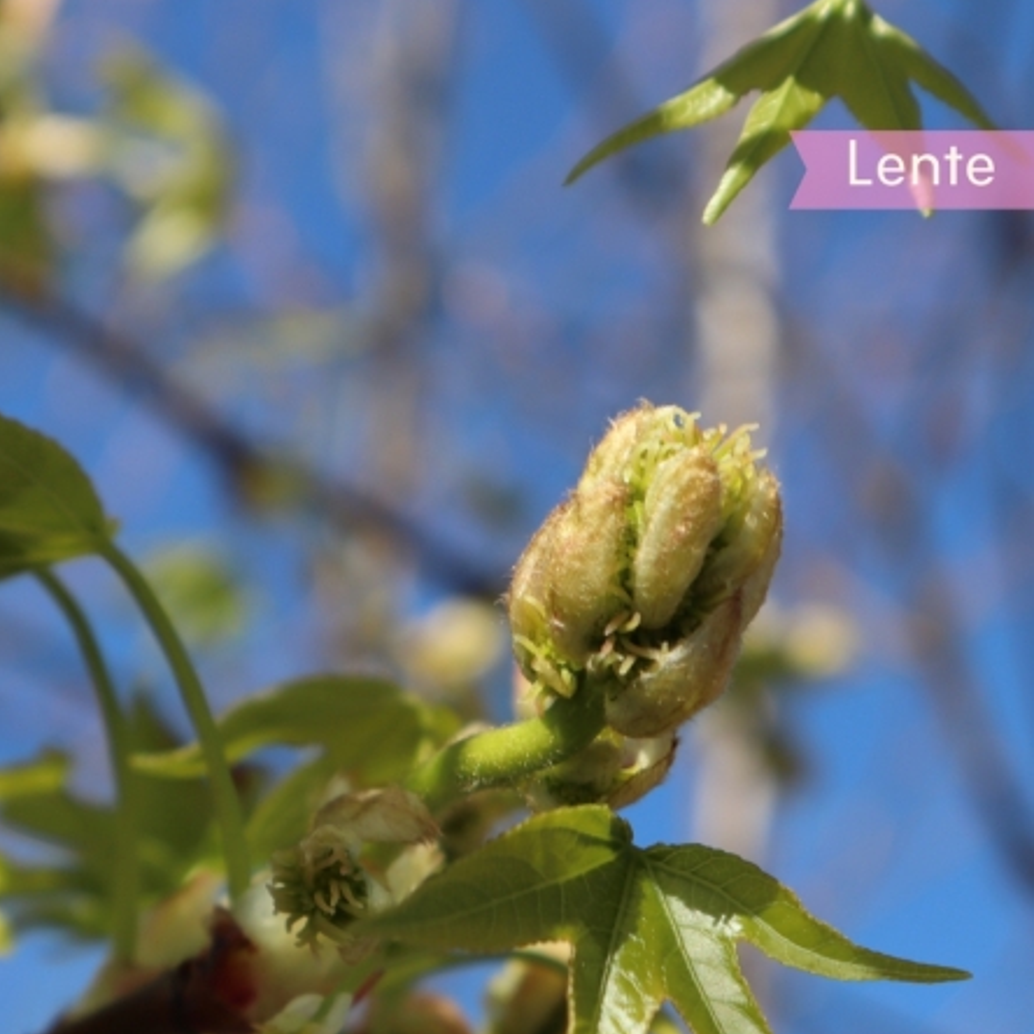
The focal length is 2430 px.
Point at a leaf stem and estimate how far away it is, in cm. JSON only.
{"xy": [119, 769], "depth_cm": 17.3}
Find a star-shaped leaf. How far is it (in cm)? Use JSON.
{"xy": [643, 955], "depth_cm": 13.9}
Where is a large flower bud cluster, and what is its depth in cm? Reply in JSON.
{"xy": [650, 569], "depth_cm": 13.7}
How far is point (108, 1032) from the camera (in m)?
0.163
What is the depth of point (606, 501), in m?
0.138
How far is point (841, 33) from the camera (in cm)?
16.6
